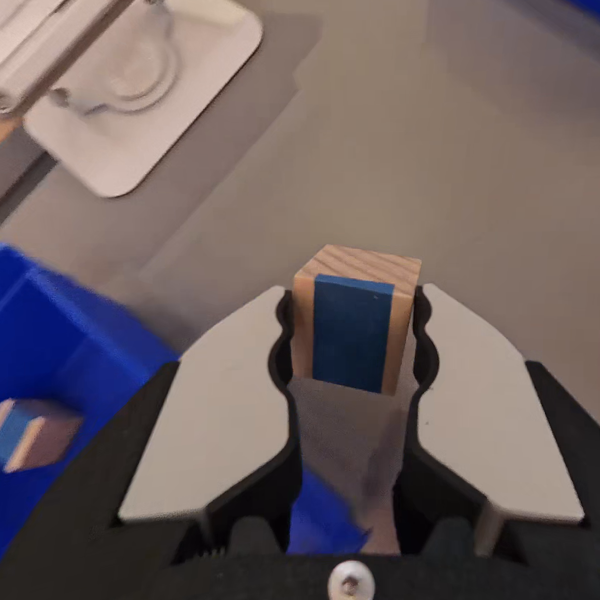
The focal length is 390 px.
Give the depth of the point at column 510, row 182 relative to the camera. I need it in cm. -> About 29.1cm
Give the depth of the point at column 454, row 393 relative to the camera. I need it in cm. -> About 7.8cm
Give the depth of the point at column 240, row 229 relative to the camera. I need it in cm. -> About 35.4cm
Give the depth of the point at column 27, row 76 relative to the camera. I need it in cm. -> About 26.4cm
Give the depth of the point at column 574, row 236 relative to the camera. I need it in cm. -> About 26.6cm
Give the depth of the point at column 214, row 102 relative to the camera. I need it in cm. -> About 39.7cm
